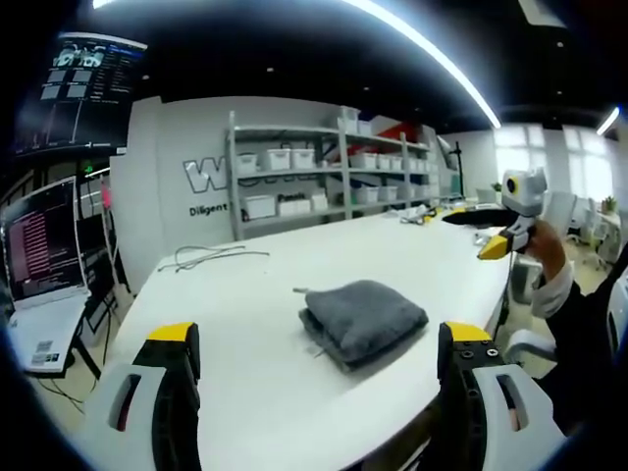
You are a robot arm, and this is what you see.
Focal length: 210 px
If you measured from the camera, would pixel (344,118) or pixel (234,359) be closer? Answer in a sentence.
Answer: I'd say pixel (234,359).
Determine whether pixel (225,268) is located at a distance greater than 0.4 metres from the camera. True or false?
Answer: True.
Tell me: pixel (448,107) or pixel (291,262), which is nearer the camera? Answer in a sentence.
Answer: Pixel (291,262) is closer to the camera.
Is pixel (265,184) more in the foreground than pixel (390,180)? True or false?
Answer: True.
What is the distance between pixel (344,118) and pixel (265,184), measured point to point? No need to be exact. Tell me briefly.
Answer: roughly 1.8 metres
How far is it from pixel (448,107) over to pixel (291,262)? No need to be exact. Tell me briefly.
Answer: Estimated: 5.4 metres.
